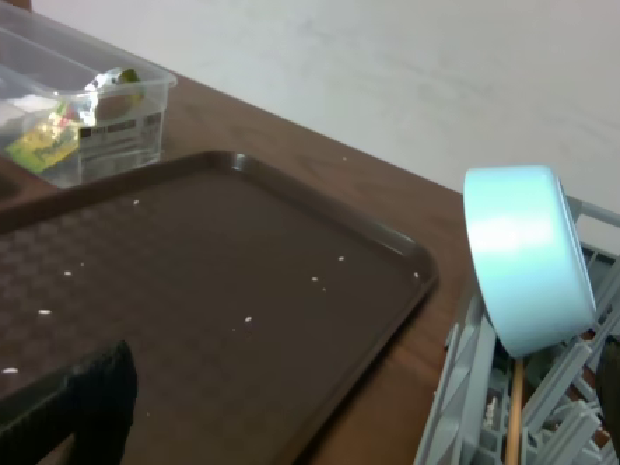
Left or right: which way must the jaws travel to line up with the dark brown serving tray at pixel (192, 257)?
left
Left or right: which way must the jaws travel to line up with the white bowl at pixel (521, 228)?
right
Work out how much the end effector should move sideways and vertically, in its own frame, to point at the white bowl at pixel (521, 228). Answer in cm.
right 7.9 cm; down 3.5 cm
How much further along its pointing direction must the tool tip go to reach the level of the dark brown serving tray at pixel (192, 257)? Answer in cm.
25.4 cm
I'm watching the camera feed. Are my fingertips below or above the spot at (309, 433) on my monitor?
above
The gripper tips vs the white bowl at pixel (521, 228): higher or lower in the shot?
lower
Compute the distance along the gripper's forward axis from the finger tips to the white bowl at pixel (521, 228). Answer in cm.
13.7 cm
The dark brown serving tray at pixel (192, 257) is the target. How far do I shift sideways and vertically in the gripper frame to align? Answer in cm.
left 14.7 cm; down 12.1 cm
